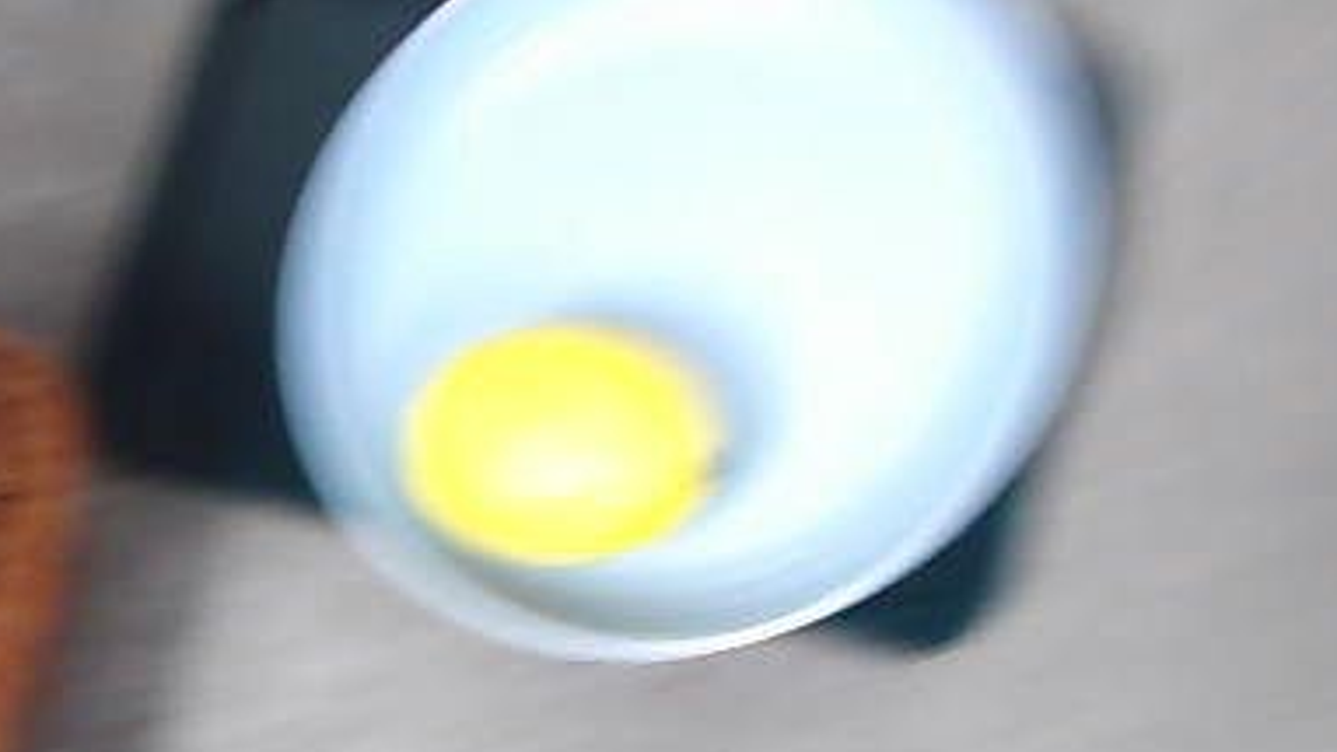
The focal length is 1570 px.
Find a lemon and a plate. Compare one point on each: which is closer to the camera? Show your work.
Lemon: at (561, 442), depth ≈ 35.8 cm
Plate: at (792, 166), depth ≈ 41.0 cm
Compare the depths: 35.8 < 41.0
Answer: lemon
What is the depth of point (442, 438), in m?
0.371
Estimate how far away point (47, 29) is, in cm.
48.3
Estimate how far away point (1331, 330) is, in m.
0.387
